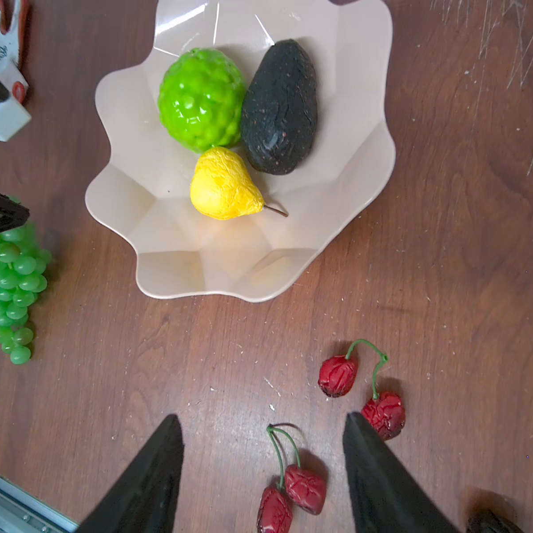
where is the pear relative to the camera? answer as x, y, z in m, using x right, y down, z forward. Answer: (-0.029, -0.047, 0.225)
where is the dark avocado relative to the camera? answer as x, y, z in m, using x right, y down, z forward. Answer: (0.010, -0.098, 0.206)
